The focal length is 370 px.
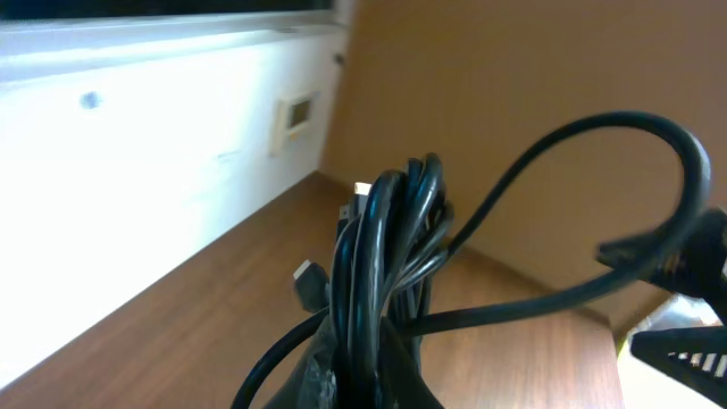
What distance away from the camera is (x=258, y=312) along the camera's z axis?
61.5cm

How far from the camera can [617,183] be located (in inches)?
28.38

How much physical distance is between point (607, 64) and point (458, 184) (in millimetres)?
366

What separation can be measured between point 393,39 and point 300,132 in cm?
28.6

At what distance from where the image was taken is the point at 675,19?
1.910ft

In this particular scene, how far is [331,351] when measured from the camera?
0.073 metres

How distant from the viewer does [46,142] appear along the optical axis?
1.177 ft

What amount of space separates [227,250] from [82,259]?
0.265 meters

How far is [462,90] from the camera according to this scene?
0.777 meters

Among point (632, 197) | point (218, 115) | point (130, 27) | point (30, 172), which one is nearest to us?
point (30, 172)

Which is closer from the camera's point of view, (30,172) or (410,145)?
(30,172)

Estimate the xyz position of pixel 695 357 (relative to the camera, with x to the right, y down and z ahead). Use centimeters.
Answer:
(17.1, 7.8, 18.8)

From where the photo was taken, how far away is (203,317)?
0.583m

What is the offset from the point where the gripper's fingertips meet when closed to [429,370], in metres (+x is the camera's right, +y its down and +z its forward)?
(0.110, 0.243, 0.517)

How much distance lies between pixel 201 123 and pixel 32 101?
8.54 inches

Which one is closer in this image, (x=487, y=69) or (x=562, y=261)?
(x=487, y=69)

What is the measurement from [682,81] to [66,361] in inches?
40.17

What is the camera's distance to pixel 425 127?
0.848m

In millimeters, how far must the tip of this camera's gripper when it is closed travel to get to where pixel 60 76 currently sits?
410

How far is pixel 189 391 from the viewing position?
0.492 m

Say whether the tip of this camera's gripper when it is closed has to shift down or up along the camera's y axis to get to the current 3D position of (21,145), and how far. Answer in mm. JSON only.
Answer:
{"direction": "up", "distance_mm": 89}

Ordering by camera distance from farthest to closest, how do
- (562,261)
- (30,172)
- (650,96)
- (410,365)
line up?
(562,261)
(650,96)
(30,172)
(410,365)

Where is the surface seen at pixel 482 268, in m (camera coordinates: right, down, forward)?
(0.277, 0.149, 0.866)

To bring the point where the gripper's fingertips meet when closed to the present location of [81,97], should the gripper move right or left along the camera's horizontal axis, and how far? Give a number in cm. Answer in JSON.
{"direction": "left", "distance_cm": 28.6}

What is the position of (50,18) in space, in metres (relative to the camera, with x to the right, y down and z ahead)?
(-0.311, -0.185, 0.362)

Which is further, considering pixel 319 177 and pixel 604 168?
pixel 319 177

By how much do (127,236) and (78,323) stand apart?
13.3 centimetres
